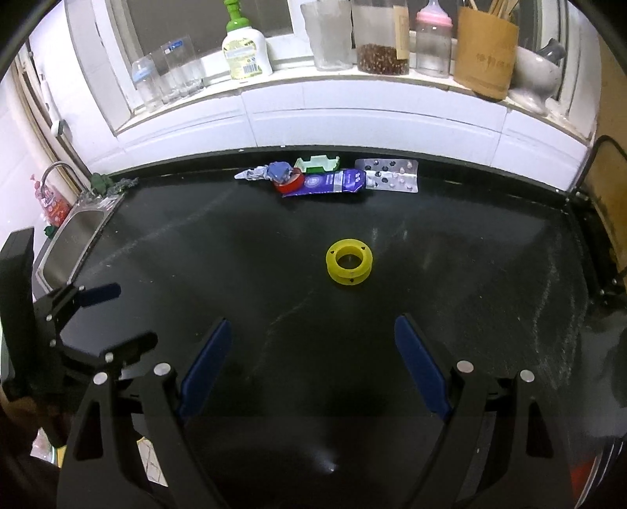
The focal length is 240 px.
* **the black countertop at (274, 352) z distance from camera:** 25.1 centimetres
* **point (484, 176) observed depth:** 33.1 centimetres
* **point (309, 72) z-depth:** 30.7 centimetres
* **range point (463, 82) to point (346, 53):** 18.7 centimetres
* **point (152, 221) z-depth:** 41.9 centimetres
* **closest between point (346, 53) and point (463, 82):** point (463, 82)
